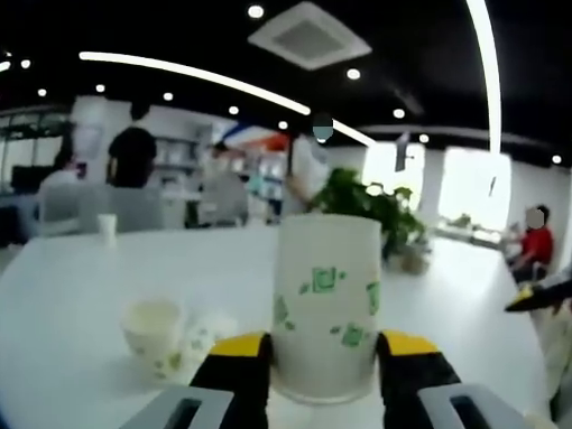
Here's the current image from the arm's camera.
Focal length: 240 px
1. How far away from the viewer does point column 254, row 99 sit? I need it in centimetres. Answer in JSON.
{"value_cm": 498.1}
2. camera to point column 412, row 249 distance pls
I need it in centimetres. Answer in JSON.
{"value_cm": 68.6}
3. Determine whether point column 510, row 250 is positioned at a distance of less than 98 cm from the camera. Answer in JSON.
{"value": false}
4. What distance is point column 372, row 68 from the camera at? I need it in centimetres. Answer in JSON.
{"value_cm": 273.0}
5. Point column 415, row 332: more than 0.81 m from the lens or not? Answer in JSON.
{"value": false}
